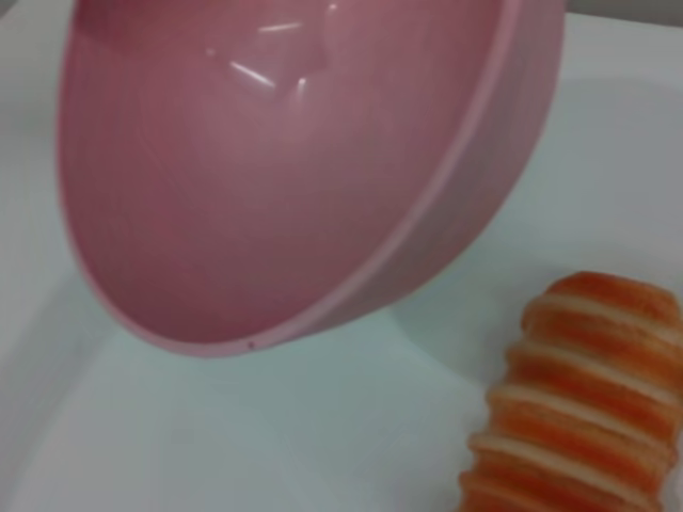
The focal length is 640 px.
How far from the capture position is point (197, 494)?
11.15 inches

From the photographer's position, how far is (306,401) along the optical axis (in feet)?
0.939

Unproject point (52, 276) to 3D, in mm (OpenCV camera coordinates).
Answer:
(-179, 12, 395)

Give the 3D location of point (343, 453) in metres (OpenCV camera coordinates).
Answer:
(-0.002, 0.081, 0.268)

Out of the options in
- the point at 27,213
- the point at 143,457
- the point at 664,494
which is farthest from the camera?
the point at 27,213

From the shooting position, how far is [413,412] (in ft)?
0.871

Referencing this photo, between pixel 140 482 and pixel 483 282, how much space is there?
0.180 m

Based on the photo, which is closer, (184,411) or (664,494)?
(664,494)

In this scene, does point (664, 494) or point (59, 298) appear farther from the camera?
point (59, 298)

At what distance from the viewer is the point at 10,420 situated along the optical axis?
0.347m

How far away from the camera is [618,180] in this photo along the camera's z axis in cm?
28.3

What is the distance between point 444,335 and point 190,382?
0.127 m

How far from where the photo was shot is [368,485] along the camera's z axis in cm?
25.7

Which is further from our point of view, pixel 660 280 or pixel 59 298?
pixel 59 298

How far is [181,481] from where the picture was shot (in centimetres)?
29.0

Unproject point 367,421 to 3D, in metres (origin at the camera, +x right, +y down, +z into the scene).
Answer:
(0.008, 0.069, 0.271)

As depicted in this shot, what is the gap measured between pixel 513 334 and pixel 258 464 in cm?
12.2

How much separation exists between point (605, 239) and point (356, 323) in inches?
4.45

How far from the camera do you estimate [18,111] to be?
50.7cm

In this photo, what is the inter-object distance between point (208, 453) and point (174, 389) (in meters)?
0.041

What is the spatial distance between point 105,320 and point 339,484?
17.3cm

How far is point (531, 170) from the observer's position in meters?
0.304

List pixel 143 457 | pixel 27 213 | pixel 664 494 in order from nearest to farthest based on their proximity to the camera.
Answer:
pixel 664 494
pixel 143 457
pixel 27 213
